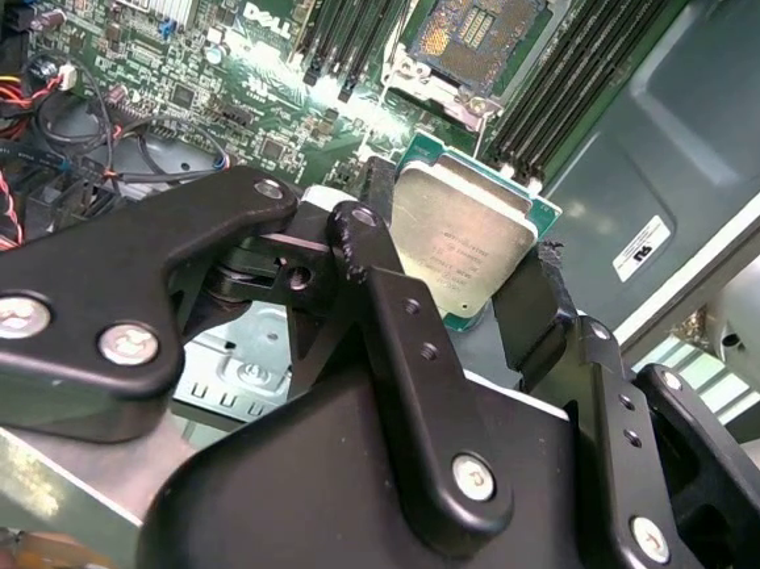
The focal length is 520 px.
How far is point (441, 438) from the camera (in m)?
0.065
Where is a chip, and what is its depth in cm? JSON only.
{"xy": [483, 13], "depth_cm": 27.3}
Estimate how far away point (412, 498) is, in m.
0.062
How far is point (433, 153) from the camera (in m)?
0.147
